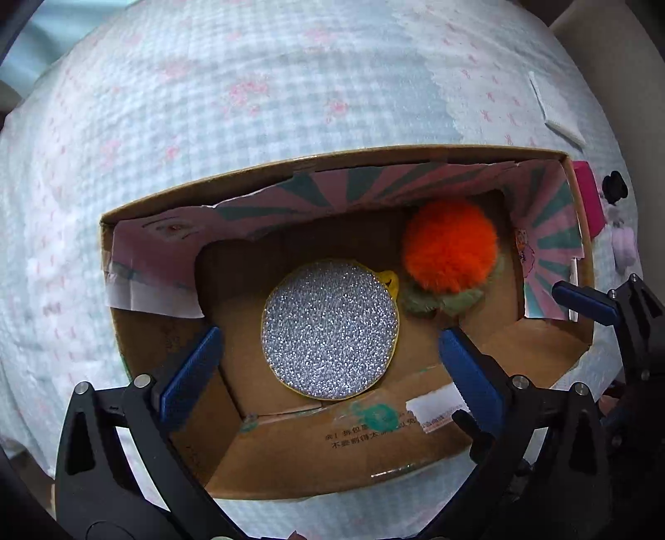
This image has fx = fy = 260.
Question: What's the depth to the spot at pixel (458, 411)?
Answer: 10.3cm.

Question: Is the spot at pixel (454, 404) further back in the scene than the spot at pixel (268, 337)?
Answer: No.

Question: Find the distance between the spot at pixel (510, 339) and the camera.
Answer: 18.2cm.

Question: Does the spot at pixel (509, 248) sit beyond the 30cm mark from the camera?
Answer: No.

